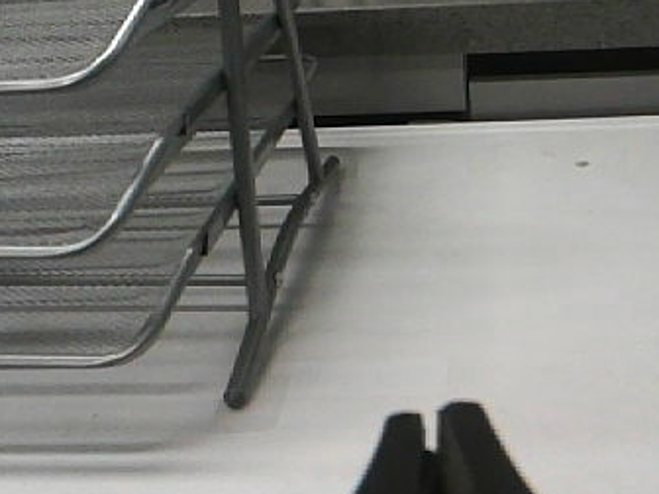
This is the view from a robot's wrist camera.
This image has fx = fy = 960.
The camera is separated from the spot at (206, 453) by 42.9 cm.
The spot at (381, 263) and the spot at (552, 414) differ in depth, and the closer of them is the spot at (552, 414).
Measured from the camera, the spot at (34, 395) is 48.2 cm away.
